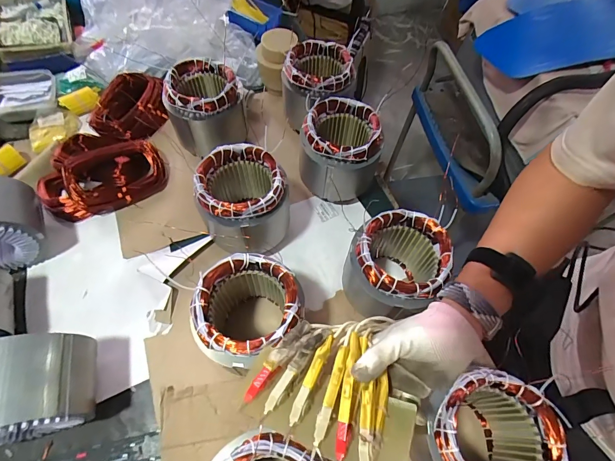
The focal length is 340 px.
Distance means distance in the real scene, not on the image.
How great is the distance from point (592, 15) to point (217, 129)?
1.047 meters

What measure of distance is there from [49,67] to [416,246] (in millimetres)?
1040

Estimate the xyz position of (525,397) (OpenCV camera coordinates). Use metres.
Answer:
(0.261, 0.200, 0.409)

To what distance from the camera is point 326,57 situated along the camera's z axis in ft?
2.463

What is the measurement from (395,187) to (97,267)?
119.0 cm

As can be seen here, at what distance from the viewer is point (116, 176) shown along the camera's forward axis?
708mm

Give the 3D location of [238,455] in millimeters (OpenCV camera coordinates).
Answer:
(-74, 241, 365)

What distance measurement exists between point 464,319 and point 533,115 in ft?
2.196

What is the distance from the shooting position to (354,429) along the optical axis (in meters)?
0.328

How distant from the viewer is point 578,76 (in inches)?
29.76

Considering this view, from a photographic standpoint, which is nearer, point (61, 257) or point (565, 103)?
point (61, 257)

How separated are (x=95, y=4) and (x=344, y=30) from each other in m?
0.973

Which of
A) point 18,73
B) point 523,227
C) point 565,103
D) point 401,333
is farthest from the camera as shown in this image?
point 18,73

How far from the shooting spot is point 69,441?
1.663 feet

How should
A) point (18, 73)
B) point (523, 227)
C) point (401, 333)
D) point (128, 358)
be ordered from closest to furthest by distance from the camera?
1. point (401, 333)
2. point (523, 227)
3. point (128, 358)
4. point (18, 73)

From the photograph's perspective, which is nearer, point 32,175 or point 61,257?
point 61,257

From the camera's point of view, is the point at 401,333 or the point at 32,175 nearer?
the point at 401,333

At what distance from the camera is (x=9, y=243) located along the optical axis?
56.4 centimetres

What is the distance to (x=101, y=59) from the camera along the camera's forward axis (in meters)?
0.864

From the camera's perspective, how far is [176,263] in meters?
0.636

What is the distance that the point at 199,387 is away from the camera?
0.548 metres

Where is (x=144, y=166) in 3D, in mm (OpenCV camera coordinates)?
(-354, -138, 740)

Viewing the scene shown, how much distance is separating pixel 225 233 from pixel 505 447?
0.507 m
